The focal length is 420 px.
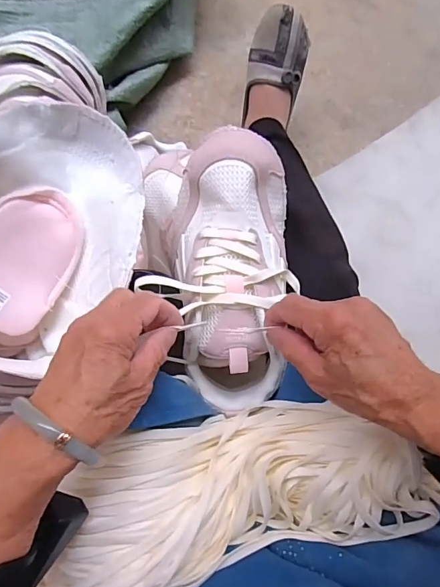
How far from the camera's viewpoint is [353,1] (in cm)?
83.4

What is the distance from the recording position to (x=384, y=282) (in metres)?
0.72

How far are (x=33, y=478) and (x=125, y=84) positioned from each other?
66.0cm

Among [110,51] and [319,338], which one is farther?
[110,51]

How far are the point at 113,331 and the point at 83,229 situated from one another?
0.14 meters

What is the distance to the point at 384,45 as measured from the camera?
2.668ft

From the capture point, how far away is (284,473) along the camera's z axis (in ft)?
1.05

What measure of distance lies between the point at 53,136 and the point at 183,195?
0.11 metres

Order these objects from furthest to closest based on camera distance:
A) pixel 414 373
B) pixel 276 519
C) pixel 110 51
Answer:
pixel 110 51, pixel 276 519, pixel 414 373

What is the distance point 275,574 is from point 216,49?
32.91 inches

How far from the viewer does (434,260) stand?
73.7cm

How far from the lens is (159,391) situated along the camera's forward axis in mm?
343

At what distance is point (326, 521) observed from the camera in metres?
0.32

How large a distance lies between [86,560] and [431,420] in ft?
0.89

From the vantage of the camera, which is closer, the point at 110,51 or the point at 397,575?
the point at 397,575

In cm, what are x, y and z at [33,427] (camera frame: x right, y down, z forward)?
(-10.5, 7.7, 23.7)

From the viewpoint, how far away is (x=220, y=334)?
354mm

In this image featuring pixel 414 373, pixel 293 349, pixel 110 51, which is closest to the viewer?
pixel 414 373

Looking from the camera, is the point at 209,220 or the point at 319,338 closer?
the point at 319,338

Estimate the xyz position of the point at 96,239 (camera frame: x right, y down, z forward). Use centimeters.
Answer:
(-10.4, -4.3, 37.0)

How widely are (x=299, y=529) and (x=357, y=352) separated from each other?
0.17 m

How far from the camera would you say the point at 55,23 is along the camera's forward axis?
710 mm

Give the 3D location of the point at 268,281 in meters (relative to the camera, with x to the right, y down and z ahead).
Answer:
(0.043, -0.009, 0.373)
